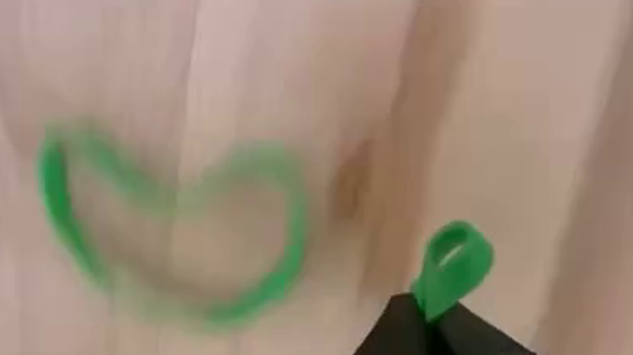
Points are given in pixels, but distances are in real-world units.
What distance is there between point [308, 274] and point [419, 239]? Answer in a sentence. The distance from point [308, 274] to point [419, 239] is 2.8 cm.
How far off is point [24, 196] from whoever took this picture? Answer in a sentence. In this image, the depth of point [24, 196] is roughly 12.9 cm.
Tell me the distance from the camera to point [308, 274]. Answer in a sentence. Seen from the camera, point [308, 274] lies at a depth of 13.0 cm.
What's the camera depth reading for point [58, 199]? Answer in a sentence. From the viewpoint of this photo, point [58, 199] is 12.9 cm away.
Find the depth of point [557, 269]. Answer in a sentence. Point [557, 269] lies at roughly 12.7 cm from the camera.
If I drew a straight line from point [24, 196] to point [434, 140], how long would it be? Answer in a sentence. In the real scene, point [24, 196] and point [434, 140] are separated by 9.5 cm, point to point.
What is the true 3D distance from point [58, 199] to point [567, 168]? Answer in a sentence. The distance separating point [58, 199] and point [567, 168] is roughly 11.8 cm.
